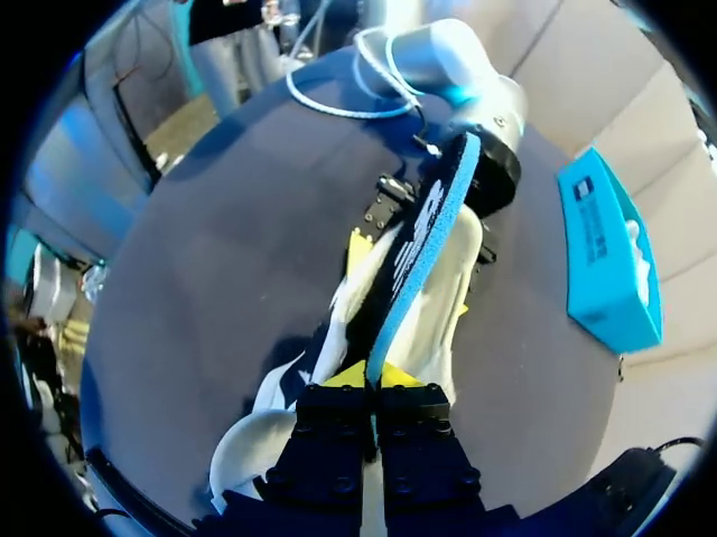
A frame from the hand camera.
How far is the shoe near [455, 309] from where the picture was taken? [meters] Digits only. 0.150
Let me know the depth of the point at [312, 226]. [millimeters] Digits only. 238
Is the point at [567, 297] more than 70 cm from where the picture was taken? no
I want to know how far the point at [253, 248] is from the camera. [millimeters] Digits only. 218
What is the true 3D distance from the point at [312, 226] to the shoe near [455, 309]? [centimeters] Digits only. 16.6
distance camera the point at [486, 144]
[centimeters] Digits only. 14.1
